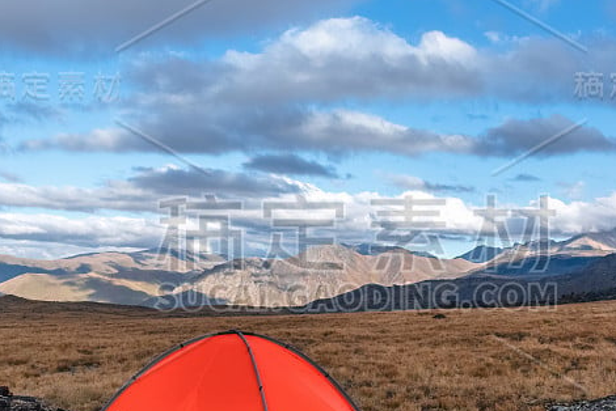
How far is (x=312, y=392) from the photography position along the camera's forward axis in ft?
35.9

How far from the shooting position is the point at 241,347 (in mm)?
11142

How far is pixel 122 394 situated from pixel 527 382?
41.1 ft

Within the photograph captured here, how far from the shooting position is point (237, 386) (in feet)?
34.4

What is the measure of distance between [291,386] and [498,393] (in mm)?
8472

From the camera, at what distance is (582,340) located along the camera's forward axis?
25538mm

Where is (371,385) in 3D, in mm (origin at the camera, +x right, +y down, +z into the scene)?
(2163, 6157, 18408)

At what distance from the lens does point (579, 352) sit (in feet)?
73.8

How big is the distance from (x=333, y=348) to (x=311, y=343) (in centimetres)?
284

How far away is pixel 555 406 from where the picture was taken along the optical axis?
48.2 feet

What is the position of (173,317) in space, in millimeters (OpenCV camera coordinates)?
(-18253, 15669, 77327)

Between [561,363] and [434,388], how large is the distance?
22.6 ft

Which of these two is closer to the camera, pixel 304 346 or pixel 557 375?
pixel 557 375

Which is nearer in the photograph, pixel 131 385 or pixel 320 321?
pixel 131 385

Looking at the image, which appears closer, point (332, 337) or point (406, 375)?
point (406, 375)

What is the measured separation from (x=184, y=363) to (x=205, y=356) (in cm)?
51

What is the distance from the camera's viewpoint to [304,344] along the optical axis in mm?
28834

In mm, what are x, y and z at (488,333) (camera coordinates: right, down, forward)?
(9918, 7094, 29623)

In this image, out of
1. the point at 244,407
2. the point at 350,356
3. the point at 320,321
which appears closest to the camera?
the point at 244,407

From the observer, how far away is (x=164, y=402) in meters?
10.9

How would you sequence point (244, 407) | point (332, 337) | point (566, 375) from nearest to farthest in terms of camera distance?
point (244, 407), point (566, 375), point (332, 337)

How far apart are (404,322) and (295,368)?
2963 cm

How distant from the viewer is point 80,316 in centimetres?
7854
